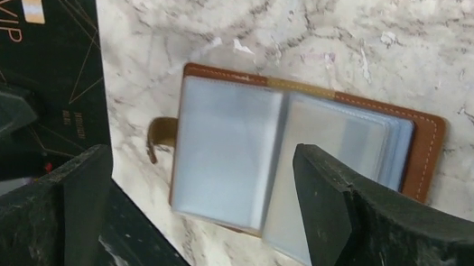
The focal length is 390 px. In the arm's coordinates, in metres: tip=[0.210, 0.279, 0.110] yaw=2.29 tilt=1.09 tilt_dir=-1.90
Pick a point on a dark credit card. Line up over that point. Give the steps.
Dark credit card: at (39, 21)
Spot straight below the gripper: (320, 137)
Offset right in the picture: about -0.055 m
Offset up in the picture: about 0.052 m
Picture right, in the arm's axes = (cos(yaw), sin(yaw)) = (cos(2.29), sin(2.29)) = (-0.659, 0.752)
Picture up, in the arm's axes = (-sin(yaw), cos(yaw)) = (-0.752, -0.659)
Move = offset right * picture right + offset up * picture up = -0.055 * (-0.659, 0.752) + 0.052 * (-0.752, -0.659) = (-0.003, -0.076) m
New position = tip + move = (0.210, 0.279) + (-0.003, -0.076) = (0.207, 0.203) m
Length of the move = sqrt((-0.003)^2 + (-0.076)^2) = 0.076 m
Lined up before moving (within 0.02 m)? 0.076 >= 0.02, so no
